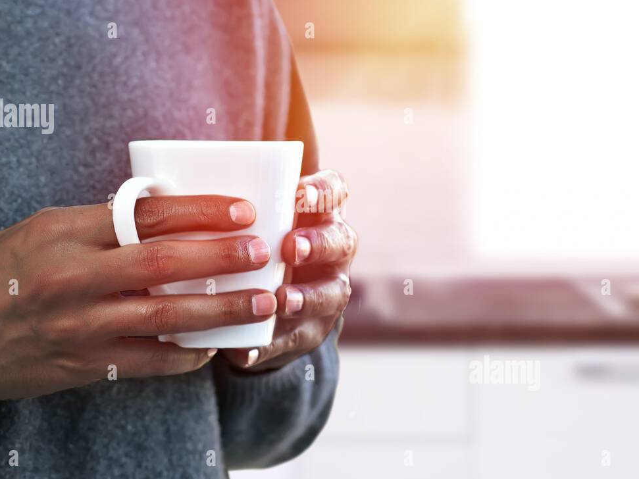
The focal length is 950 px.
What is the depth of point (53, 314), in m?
0.462
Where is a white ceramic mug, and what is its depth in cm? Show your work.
Pixel: (216, 177)
Endpoints: (199, 140), (247, 347)
Size in the image = √((247 − 199)² + (347 − 140)²) = 212 px
Actual size ≈ 10.5 cm
Depth = focal length × actual size ÷ size in the image = 950 × 10.5 ÷ 212 = 47.1 cm
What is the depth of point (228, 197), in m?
0.465
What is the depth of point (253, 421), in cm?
67.9
